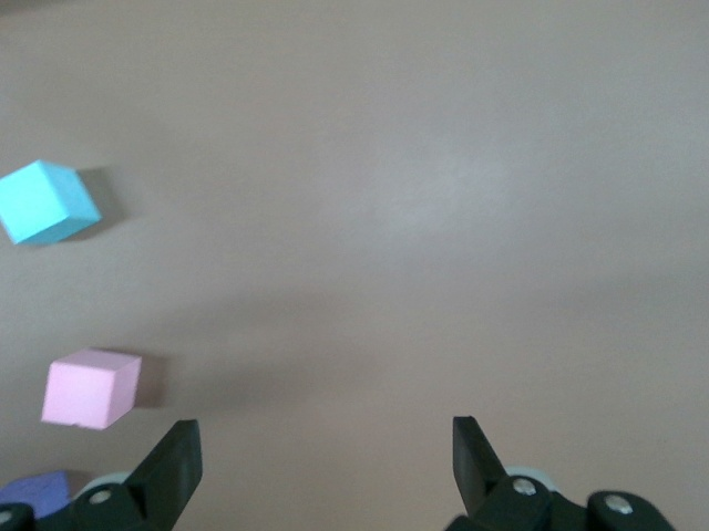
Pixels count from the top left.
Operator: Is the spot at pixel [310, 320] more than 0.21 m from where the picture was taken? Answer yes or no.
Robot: Yes
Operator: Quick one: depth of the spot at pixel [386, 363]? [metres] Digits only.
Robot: 0.493
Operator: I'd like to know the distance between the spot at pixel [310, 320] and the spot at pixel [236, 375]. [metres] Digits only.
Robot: 0.106
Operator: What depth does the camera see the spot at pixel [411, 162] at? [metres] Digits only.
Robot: 0.480
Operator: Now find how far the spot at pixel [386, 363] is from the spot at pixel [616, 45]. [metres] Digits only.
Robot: 0.446
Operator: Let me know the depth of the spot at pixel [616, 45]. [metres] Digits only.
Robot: 0.481
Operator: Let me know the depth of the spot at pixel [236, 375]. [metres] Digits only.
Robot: 0.488
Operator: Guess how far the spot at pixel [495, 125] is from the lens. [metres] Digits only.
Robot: 0.482
